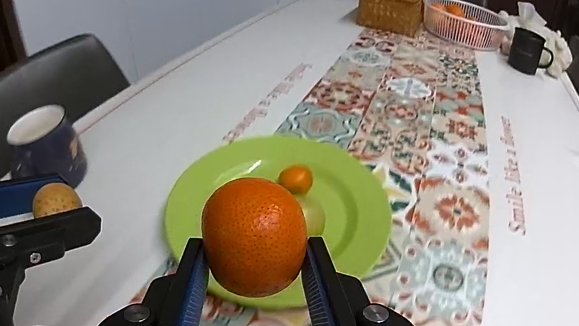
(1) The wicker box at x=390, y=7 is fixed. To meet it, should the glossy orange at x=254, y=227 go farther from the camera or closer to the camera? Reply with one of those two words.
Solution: farther
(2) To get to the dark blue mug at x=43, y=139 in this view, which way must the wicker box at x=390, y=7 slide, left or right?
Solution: left
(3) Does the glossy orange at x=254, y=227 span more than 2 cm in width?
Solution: Yep
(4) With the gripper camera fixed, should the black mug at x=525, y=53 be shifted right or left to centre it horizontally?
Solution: left
